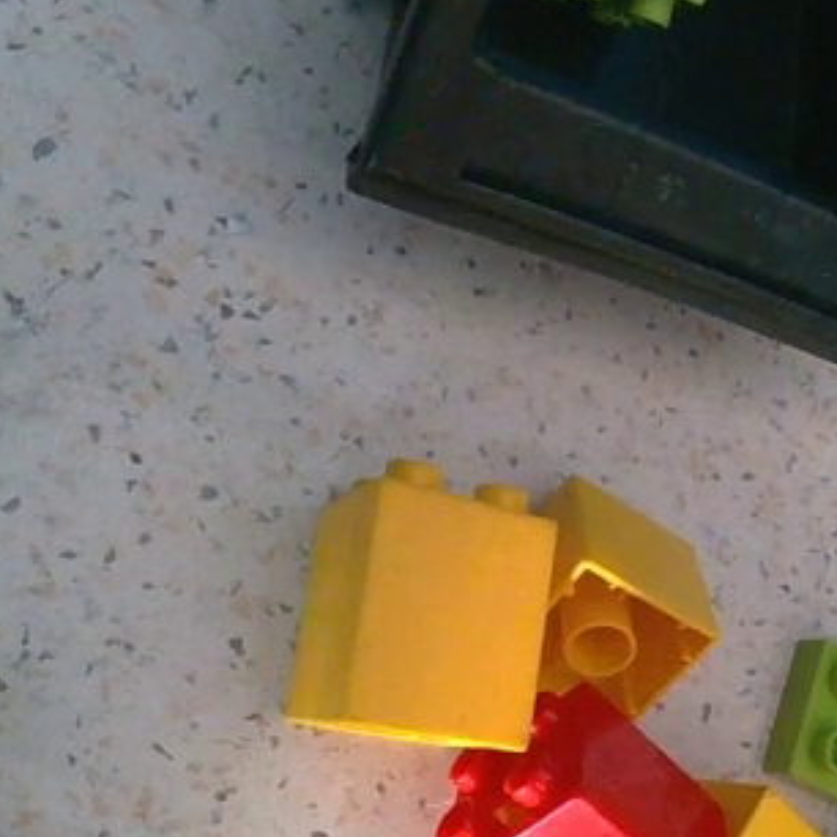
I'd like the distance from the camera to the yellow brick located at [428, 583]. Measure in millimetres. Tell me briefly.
The yellow brick located at [428, 583] sits 165 mm from the camera.
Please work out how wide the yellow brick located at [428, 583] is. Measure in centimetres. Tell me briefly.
The yellow brick located at [428, 583] is roughly 4.0 cm across.
